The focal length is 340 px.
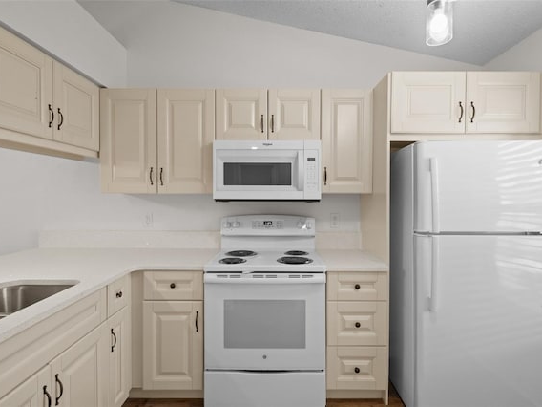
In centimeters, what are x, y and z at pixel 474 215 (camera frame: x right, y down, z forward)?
(113, 7, 184)

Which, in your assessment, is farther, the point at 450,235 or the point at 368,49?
the point at 368,49

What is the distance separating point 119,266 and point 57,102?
1013 millimetres

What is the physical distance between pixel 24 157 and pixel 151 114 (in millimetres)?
1122

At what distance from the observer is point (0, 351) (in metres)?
1.07

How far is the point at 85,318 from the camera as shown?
5.19ft

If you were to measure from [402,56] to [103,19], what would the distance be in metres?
2.43

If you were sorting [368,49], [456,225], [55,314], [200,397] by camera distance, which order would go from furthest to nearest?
[368,49]
[200,397]
[456,225]
[55,314]

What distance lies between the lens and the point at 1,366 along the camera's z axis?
3.56 ft

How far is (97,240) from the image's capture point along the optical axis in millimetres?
2736

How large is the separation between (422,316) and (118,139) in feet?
7.57

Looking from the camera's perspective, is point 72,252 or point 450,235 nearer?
point 450,235

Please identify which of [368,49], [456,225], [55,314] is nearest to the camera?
[55,314]

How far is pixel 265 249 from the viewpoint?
2.65 metres

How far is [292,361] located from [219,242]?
1.07 metres

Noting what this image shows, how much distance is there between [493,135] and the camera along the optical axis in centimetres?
208

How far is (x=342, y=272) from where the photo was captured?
2098 mm

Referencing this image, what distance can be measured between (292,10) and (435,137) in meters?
1.37

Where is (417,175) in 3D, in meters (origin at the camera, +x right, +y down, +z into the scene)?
(0.85, -0.16, 1.92)

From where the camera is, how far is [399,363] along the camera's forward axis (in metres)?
2.19

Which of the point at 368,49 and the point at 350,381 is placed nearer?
the point at 350,381

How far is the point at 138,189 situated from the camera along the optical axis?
2.44 metres

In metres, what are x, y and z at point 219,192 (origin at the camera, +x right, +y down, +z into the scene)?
(-0.35, -0.07, 2.30)
